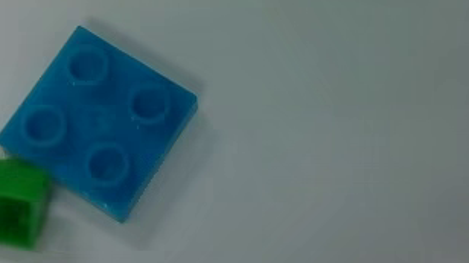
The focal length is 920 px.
In the real world, how wide is the blue block at pixel <101, 119>? Round it.
3 centimeters
What depth would a depth sensor at the camera report for the blue block at pixel <101, 119>?
A) 19 centimeters
B) 11 centimeters
A
